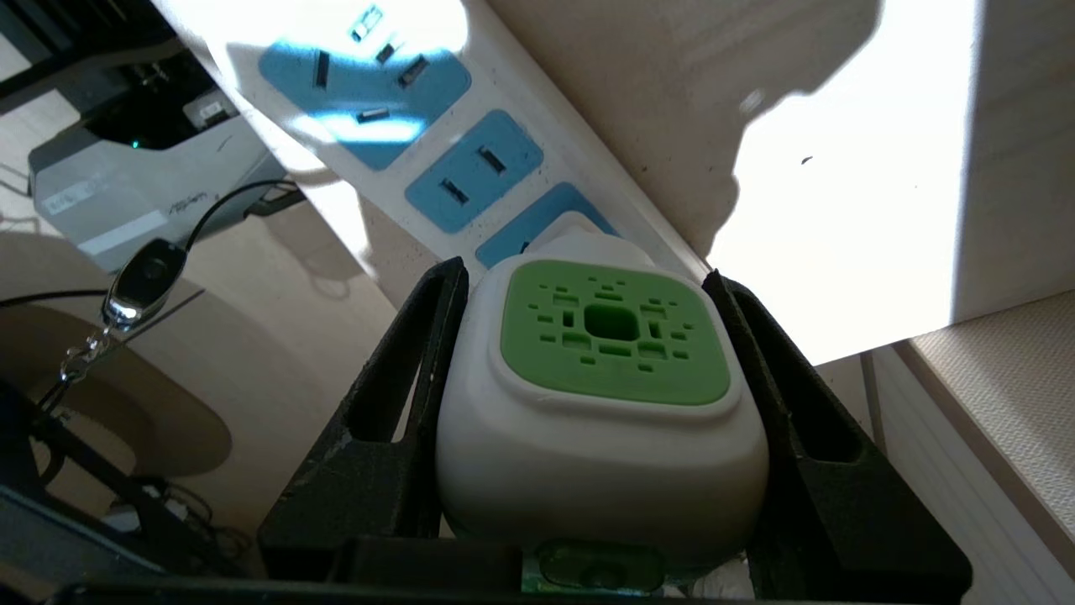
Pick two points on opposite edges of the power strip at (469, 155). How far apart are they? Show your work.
Physical span ≈ 7.1 cm
Endpoints: (408, 230), (540, 69)
Span in pixels = sqrt((540 - 408)^2 + (230 - 69)^2) = 208 px
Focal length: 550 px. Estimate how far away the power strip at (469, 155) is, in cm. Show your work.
Depth = focal length * physical span / span in pixels = 550 * 7.1 / 208 = 18.8 cm
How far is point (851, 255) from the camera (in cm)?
23.0
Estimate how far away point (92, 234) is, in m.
0.70
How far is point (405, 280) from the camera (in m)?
0.23
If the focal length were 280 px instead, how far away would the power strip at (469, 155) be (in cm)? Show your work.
Depth = focal length * physical span / span in pixels = 280 * 7.1 / 208 = 9.6 cm
